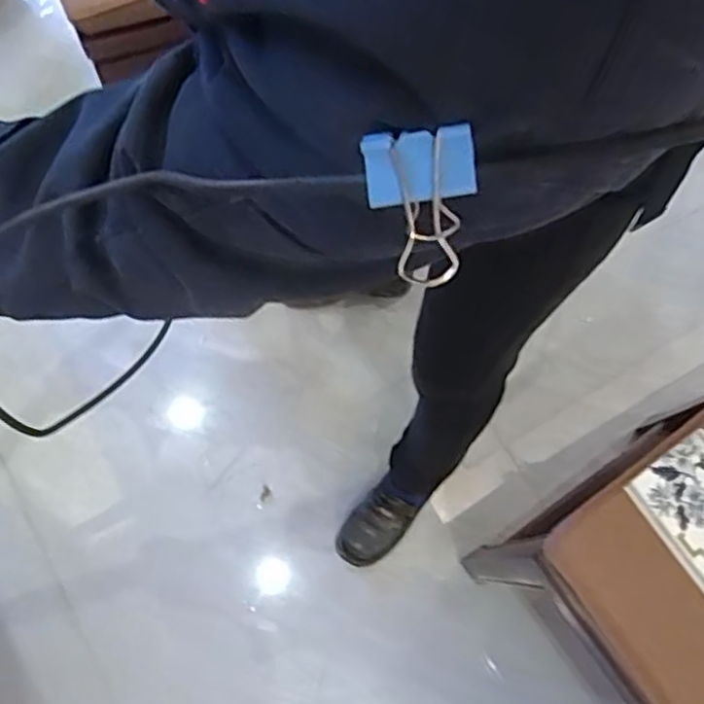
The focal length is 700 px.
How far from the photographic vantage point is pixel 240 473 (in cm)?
116.6

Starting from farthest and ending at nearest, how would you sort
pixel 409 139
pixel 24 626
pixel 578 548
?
pixel 24 626 > pixel 578 548 > pixel 409 139

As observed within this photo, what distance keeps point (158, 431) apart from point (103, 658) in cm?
35.8

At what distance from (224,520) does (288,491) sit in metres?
0.12

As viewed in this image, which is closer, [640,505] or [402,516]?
[640,505]

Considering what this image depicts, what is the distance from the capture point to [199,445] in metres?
1.17

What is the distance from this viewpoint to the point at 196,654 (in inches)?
42.91

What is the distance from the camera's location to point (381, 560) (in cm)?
112.8

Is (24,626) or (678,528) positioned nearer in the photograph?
(678,528)

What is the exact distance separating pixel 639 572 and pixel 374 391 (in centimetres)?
59.0

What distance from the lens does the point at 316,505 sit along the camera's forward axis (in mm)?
1152

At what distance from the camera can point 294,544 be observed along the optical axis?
1.14 meters

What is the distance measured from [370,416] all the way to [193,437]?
300 millimetres

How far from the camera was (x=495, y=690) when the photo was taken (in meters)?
1.10

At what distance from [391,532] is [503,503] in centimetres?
19.6

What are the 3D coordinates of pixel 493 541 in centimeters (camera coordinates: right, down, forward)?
(22.9, 30.7, 113.3)

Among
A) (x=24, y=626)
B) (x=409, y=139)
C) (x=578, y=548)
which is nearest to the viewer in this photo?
(x=409, y=139)

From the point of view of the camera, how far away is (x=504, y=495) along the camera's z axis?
46.24 inches

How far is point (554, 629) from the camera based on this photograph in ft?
3.63

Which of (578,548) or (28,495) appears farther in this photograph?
(28,495)

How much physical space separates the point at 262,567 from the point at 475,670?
0.38 meters

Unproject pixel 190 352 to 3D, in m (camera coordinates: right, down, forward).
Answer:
(-0.274, 0.001, 1.183)

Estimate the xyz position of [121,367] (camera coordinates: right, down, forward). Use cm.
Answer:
(-38.4, 2.5, 116.1)
